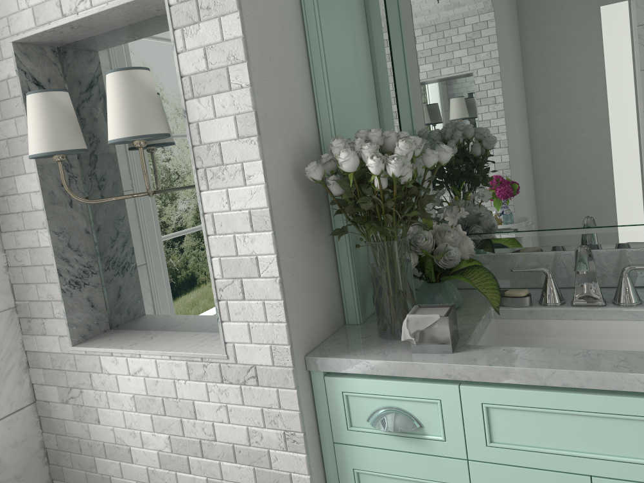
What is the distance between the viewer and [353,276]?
1.92 m

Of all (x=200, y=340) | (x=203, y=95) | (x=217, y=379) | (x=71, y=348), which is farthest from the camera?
(x=71, y=348)

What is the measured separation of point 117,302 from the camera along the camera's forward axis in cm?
220

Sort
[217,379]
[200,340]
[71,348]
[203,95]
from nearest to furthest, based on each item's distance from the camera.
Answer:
[203,95]
[217,379]
[200,340]
[71,348]

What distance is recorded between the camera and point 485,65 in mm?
1998

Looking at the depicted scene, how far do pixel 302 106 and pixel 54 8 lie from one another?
0.86m

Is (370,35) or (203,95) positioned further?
(370,35)

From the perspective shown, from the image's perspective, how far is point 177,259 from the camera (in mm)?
2015

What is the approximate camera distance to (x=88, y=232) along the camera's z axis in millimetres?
2162

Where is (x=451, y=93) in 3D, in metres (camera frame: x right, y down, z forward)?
(0.47, -0.54, 2.07)

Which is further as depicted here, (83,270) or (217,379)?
(83,270)

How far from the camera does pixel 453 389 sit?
153 centimetres

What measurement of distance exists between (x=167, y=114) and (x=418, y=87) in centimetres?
92

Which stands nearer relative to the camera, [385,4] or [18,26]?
[18,26]

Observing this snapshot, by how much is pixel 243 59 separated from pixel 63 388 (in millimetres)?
1439

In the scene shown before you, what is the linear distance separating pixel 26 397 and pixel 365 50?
1.86 m

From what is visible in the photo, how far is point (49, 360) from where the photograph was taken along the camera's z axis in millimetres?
2162

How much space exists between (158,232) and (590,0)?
1646 mm

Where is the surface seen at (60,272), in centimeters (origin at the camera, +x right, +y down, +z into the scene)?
(-94, 11, 205)

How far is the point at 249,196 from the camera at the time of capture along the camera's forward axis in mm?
1604

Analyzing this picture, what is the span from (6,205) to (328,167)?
49.2 inches

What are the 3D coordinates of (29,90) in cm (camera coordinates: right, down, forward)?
(-102, -53, 196)

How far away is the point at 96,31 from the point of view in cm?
193
